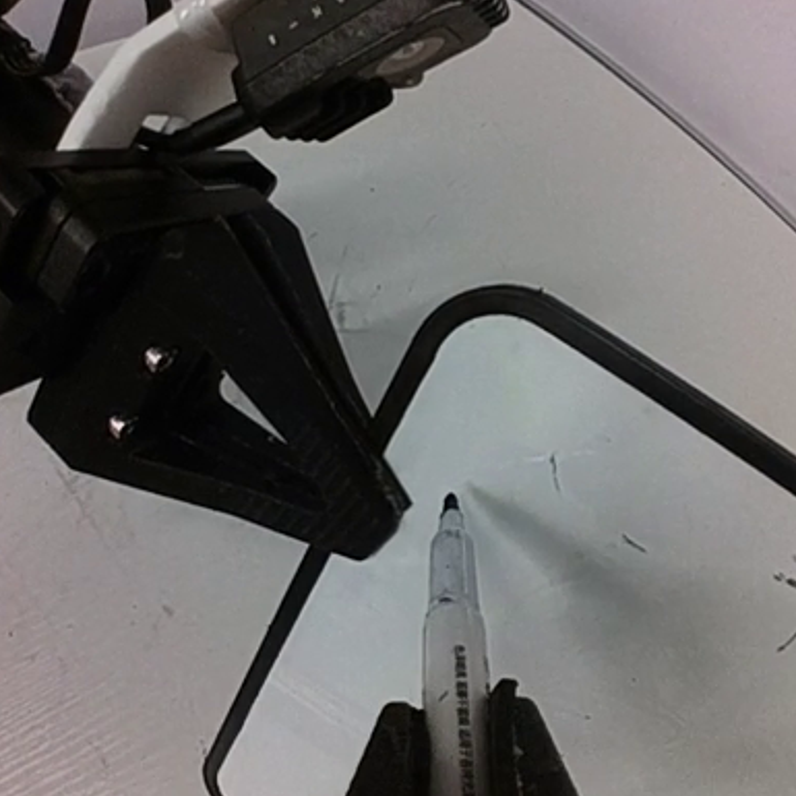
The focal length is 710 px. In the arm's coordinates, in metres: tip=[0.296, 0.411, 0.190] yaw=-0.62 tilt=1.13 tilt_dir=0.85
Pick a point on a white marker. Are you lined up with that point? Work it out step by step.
White marker: at (453, 625)
Where the gripper would land, going straight down: (470, 732)
Error right in the image ~ -0.002 m
Error up in the image ~ 0.017 m
Image right, in the arm's axes = (cos(yaw), sin(yaw)) = (cos(-0.62), sin(-0.62)) = (0.814, -0.581)
Image up, in the arm's axes = (-sin(yaw), cos(yaw)) = (0.581, 0.814)
Move = error right * image right + error up * image up = -0.002 * (0.814, -0.581) + 0.017 * (0.581, 0.814) = (0.008, 0.015) m
Goal = tip + move = (0.296, 0.411) + (0.008, 0.015) = (0.304, 0.426) m
Distance to move = sqrt(0.008**2 + 0.015**2) = 0.017 m
Lined up (within 0.02 m)? 0.017 < 0.02, so yes
